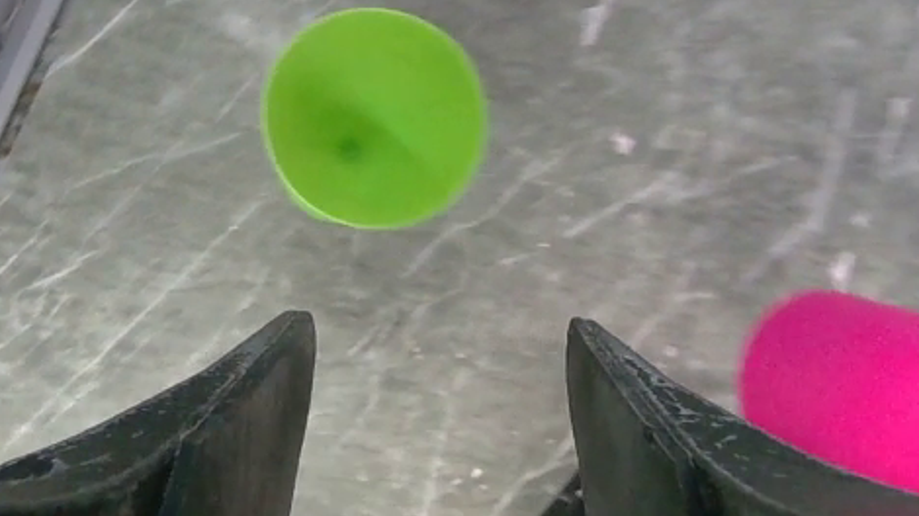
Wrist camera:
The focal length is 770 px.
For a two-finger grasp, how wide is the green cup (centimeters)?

8.3 centimeters.

